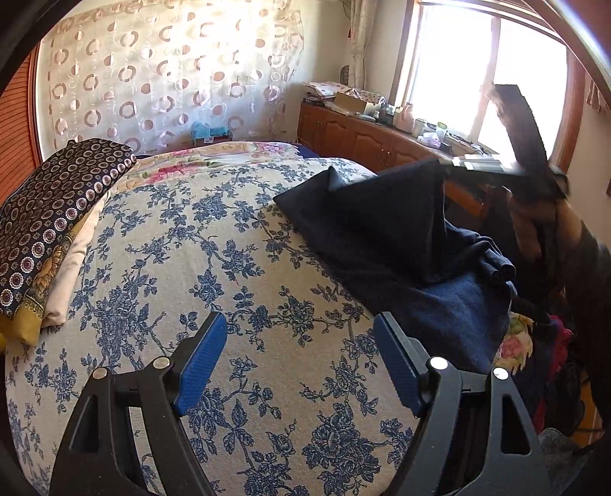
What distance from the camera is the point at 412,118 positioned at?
1.32 m

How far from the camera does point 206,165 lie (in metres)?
1.03

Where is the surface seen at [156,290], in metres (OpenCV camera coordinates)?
(-0.132, 0.033, 0.187)

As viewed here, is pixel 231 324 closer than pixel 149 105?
Yes

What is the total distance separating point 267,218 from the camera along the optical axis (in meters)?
0.29

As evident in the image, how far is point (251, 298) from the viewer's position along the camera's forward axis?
0.20 m

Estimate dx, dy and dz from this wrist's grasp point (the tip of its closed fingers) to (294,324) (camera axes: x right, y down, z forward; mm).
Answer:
(-5, 22, 60)

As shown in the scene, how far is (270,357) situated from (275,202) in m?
0.22

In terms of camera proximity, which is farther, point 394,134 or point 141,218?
point 394,134

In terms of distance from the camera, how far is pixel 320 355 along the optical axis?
17.2cm

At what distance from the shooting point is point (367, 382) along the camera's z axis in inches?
6.25

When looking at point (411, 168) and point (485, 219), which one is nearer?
point (411, 168)

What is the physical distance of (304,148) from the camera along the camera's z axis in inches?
56.16

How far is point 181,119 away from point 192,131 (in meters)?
0.14

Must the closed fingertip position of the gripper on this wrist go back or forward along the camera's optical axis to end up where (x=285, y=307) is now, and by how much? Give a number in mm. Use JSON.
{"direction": "forward", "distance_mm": 71}

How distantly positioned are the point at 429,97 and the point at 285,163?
1.64 m

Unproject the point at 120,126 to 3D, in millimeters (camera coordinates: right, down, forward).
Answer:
(-1434, -1035, 1250)

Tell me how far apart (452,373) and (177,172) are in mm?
1168

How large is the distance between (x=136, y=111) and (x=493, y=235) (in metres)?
2.32

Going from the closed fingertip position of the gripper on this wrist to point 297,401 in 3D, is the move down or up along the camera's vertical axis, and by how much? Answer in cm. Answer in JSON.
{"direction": "down", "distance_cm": 6.7}

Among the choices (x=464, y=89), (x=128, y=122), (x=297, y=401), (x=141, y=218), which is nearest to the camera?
(x=297, y=401)

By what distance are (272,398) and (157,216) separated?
259mm

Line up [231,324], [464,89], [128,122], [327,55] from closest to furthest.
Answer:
[231,324] → [464,89] → [128,122] → [327,55]

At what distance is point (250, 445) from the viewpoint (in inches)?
4.41

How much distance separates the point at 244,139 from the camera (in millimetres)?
1895

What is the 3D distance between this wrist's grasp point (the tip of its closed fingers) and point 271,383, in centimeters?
6.3

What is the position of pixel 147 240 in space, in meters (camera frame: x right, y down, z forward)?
(-0.176, -0.017, 0.232)
